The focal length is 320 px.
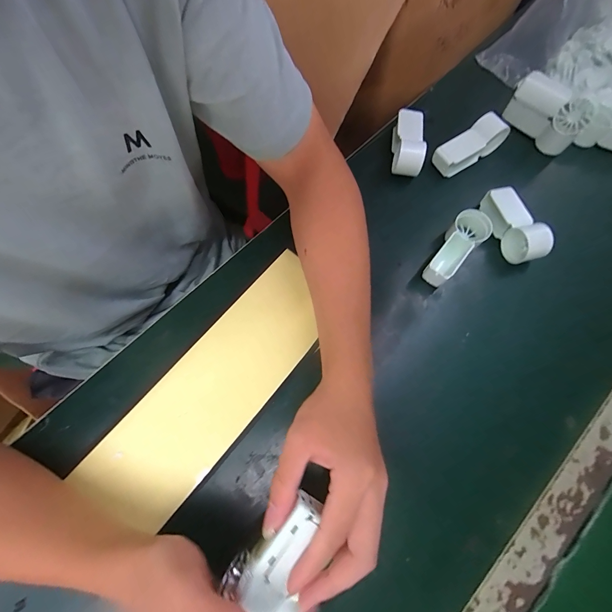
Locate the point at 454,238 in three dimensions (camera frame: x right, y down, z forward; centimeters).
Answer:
(16.6, -7.6, 36.0)

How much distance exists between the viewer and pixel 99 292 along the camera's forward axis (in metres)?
0.318

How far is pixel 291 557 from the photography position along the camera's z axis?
21.3 centimetres

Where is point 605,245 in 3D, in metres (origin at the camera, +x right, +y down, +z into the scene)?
(0.429, -0.087, 0.462)

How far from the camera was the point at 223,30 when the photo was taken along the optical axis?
0.213 metres

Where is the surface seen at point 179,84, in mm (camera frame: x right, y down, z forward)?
(-90, -157, 228)

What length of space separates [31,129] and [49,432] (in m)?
0.273

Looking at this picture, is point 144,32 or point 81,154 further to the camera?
point 81,154

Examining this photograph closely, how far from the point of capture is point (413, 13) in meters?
0.339

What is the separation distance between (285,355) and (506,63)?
51.8 cm

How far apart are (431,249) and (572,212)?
257mm

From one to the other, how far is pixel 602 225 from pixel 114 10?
60.4 cm

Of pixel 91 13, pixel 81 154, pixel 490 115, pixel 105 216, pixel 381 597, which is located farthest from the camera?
pixel 490 115

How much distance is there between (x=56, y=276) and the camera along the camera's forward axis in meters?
0.269

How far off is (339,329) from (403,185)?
0.771ft

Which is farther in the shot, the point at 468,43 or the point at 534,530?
the point at 468,43

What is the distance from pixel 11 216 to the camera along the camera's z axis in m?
0.213

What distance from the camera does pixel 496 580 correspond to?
28.3 cm

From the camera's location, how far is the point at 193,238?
393 mm

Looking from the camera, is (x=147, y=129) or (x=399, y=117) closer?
(x=147, y=129)

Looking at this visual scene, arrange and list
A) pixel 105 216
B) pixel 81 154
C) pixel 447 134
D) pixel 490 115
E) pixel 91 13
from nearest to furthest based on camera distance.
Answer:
pixel 91 13 < pixel 81 154 < pixel 105 216 < pixel 490 115 < pixel 447 134

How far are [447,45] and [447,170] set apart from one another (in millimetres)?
164

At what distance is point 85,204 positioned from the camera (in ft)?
0.834
